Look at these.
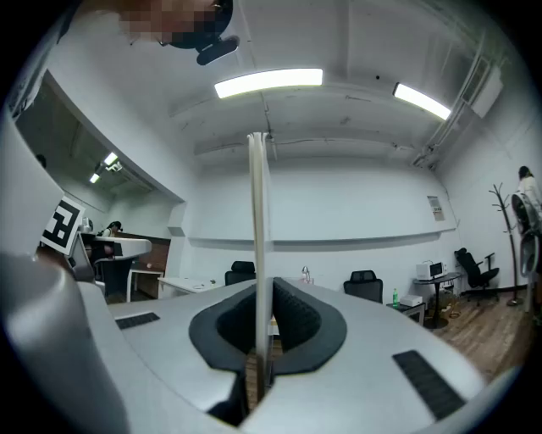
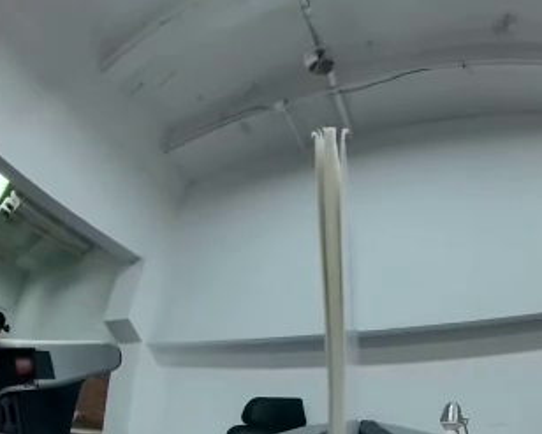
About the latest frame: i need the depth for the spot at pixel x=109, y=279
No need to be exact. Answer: Approximately 2.6 m.
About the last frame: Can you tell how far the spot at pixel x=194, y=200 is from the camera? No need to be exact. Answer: Approximately 2.8 m.
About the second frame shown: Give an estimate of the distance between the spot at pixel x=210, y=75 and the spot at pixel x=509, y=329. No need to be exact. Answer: Approximately 2.8 m.
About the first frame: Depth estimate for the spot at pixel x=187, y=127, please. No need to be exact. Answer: Approximately 2.0 m.
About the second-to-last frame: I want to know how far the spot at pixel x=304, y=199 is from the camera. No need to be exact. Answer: Approximately 2.1 m.
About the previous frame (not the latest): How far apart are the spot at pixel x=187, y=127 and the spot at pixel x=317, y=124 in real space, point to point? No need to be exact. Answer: Approximately 2.5 m.
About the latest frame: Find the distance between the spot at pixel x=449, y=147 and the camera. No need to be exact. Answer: Approximately 1.7 m.
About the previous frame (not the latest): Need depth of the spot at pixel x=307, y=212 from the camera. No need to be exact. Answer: Approximately 2.0 m.
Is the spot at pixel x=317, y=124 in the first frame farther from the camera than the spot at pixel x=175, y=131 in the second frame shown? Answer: No.
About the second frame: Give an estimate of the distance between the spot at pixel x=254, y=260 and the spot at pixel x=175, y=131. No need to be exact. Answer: Approximately 1.7 m.
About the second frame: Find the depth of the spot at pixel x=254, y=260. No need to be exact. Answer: Approximately 1.9 m.
